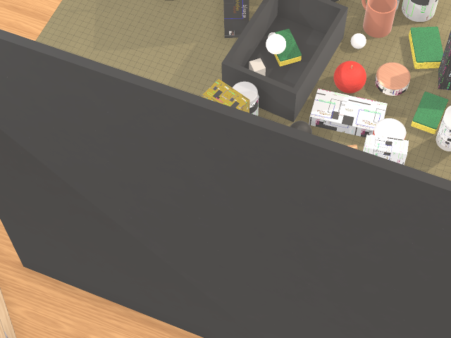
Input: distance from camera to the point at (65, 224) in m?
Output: ~2.42 metres
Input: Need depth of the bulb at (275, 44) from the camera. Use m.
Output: ~2.27 metres
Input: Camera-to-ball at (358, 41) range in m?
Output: ~2.34 metres
